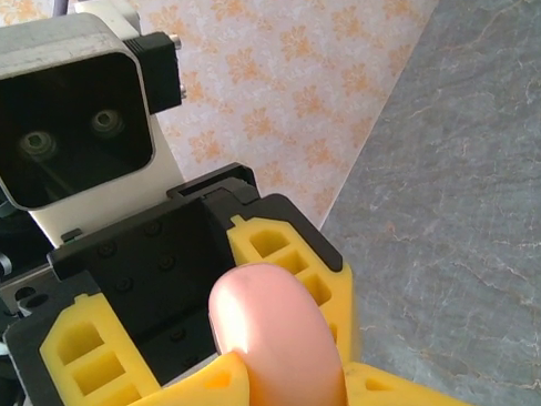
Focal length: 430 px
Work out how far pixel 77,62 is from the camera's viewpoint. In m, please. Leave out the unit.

0.107

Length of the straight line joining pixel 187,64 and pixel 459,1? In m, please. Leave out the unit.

0.413

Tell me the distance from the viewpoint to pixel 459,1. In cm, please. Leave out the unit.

61.3

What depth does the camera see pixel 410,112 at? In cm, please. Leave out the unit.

62.3

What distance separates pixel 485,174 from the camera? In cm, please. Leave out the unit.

45.1

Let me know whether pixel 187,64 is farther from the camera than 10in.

yes

